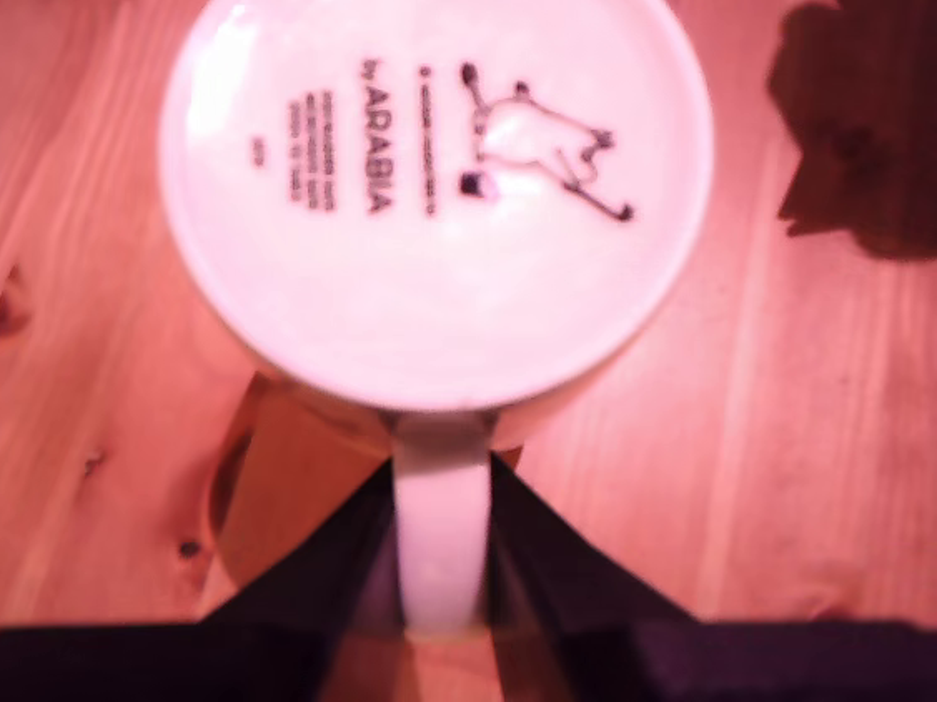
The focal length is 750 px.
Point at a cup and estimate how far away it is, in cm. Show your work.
Location: (435, 120)
Opposite edges: (257, 354), (702, 81)
Size in the image = √((702 − 257)² + (354 − 81)²) = 522 px
True size ≈ 6.7 cm
Distance from the camera = focal length × true size / size in the image = 750 × 6.7 / 522 = 9.6 cm
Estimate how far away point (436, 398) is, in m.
0.091
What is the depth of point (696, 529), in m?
0.228
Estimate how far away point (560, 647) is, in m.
0.077
